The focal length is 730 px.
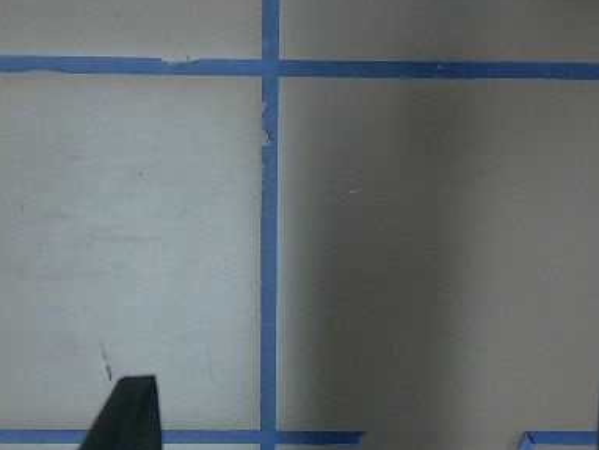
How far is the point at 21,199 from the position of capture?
0.46m

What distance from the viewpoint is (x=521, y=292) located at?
0.46m

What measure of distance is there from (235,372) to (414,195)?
0.16m

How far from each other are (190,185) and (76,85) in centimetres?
8.9

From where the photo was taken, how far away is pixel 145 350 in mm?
475

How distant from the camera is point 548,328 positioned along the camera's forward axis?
0.47 metres

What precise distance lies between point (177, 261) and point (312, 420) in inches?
5.42

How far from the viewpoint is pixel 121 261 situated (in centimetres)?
46.2

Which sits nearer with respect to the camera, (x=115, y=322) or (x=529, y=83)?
(x=529, y=83)

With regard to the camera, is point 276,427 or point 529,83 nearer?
point 529,83

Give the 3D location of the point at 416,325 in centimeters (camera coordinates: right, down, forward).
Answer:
(7.5, 6.4, 46.8)

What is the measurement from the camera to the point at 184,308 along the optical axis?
469mm

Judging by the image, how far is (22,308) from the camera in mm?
470

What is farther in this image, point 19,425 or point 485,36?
point 19,425

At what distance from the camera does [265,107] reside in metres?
0.44

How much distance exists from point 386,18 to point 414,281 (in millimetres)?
162

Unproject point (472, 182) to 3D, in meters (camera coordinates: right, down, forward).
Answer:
(0.107, -0.026, 0.448)

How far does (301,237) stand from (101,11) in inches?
7.04

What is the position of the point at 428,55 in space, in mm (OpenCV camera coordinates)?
(77, -101, 433)

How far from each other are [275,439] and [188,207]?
0.539ft

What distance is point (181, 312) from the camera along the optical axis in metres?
0.47
